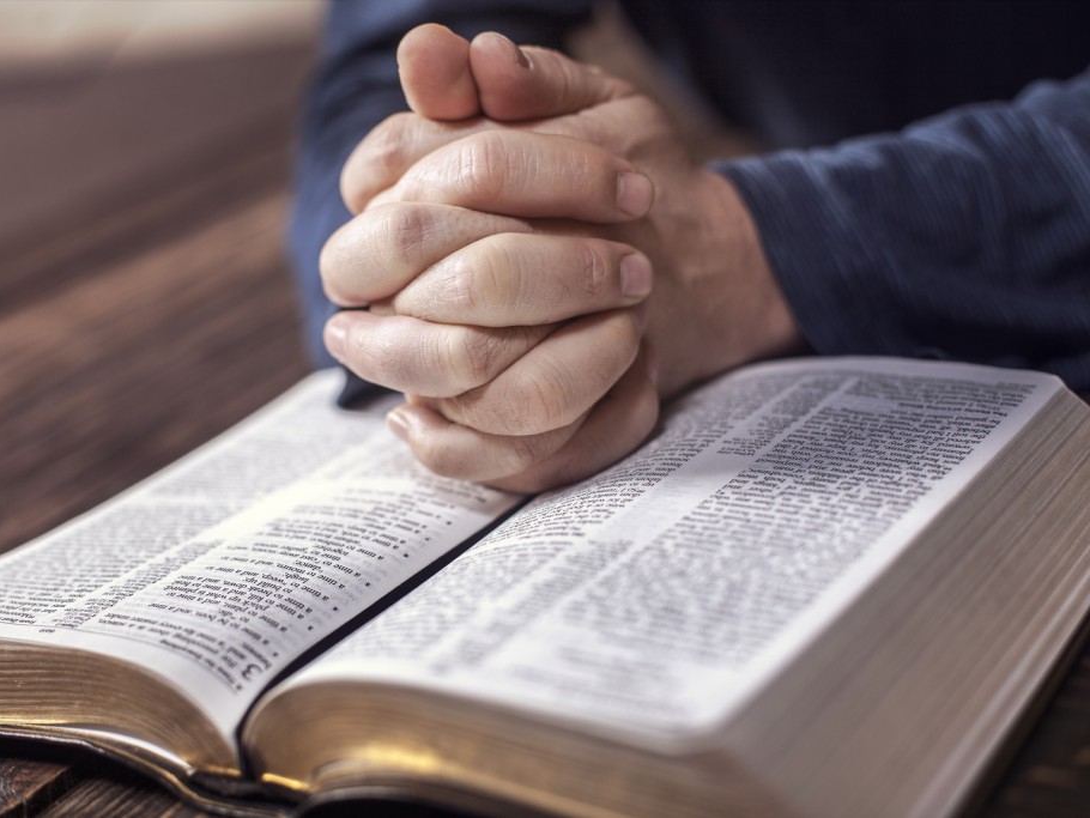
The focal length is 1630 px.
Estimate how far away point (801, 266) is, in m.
0.484
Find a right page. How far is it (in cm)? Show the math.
Pixel: (702, 549)
Endpoints: (304, 677), (1052, 376)
Span in the image = sqrt((1052 - 304)^2 + (677 - 376)^2) = 806 px
Physical span ≈ 18.3 cm
Depth = focal length * physical span / span in the image = 1630 * 18.3 / 806 = 37.0 cm
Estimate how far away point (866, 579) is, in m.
0.346
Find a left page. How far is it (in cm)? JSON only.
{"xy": [226, 552], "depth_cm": 41.9}
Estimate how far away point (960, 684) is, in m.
0.341
